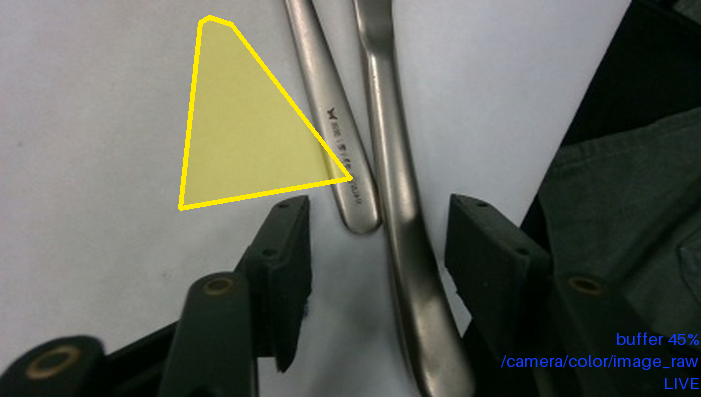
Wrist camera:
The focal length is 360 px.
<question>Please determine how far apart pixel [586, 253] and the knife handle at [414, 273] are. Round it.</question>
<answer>12 cm</answer>
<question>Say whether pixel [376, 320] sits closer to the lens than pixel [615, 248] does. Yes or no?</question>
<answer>Yes</answer>
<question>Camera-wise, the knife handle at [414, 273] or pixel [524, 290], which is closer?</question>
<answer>Pixel [524, 290]</answer>
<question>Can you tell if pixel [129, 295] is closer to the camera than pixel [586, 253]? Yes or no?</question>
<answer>Yes</answer>
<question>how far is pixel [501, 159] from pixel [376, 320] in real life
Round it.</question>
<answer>7 cm</answer>
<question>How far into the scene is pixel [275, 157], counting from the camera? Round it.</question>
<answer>11 cm</answer>
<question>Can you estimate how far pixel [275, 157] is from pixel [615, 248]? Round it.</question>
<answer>17 cm</answer>
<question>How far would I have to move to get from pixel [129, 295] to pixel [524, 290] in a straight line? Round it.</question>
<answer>11 cm</answer>
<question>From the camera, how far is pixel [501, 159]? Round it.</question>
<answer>12 cm</answer>
